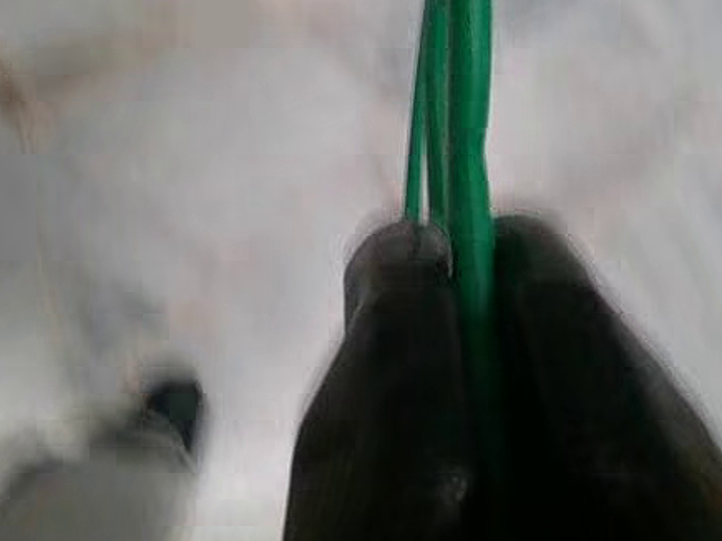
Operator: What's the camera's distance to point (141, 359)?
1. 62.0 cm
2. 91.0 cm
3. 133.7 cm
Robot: 1
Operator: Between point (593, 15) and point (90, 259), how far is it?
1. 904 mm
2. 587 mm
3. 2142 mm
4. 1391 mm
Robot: 2
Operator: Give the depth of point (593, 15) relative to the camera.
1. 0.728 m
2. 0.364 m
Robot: 1
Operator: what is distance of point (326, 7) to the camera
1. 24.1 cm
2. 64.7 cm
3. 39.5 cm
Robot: 2
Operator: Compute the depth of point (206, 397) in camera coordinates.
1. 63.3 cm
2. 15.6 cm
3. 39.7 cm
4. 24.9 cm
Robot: 1
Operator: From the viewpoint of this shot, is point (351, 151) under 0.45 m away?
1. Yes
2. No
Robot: 2
